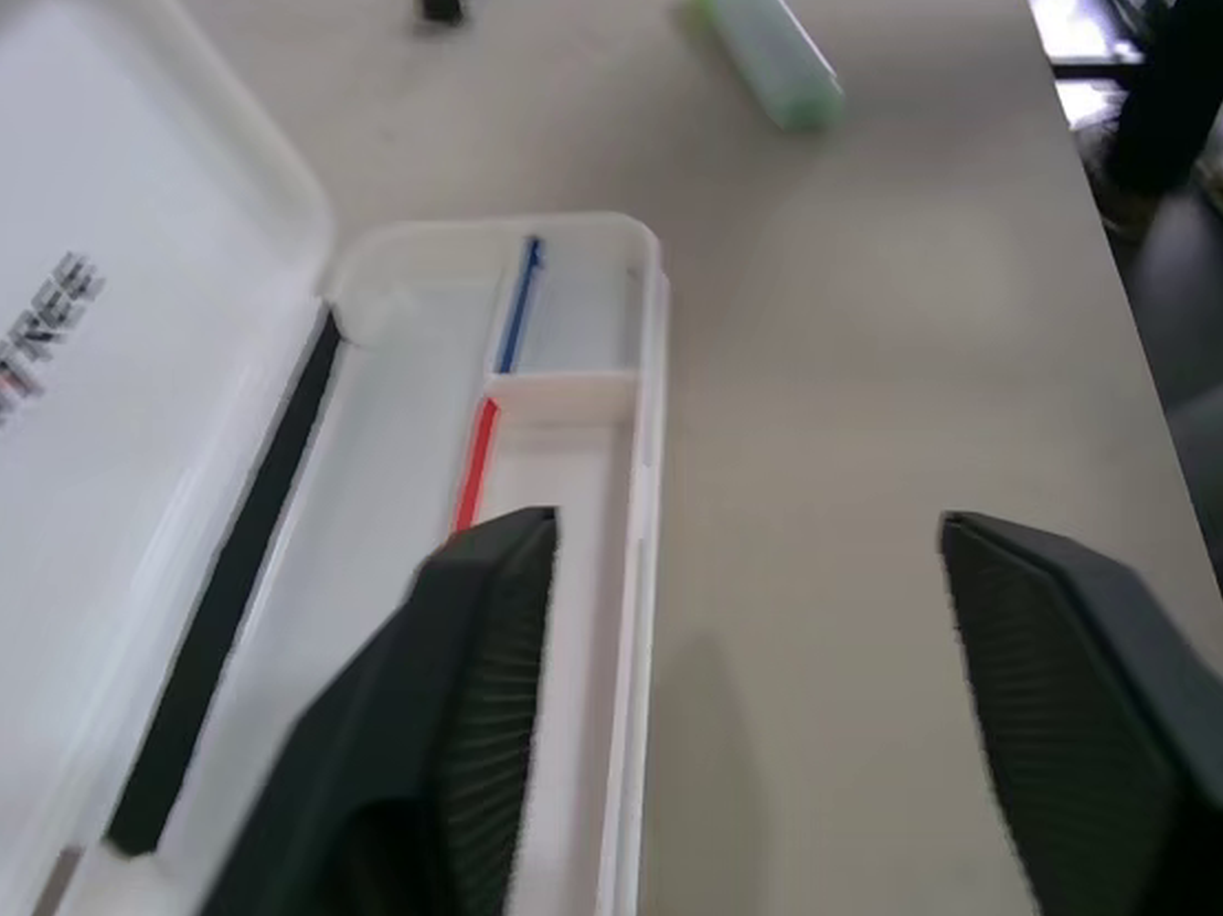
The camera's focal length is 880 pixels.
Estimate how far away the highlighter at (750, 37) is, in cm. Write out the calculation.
Actual size ≈ 2.5 cm
Edge pixels: (728, 54), (789, 11)
Size in the image = √((789 − 728)² + (54 − 11)²) = 75 px
Depth = focal length × actual size / size in the image = 880 × 2.5 / 75 = 29.3 cm
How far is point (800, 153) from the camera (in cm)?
27.6
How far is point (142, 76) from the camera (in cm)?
18.4
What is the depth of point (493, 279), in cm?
23.8
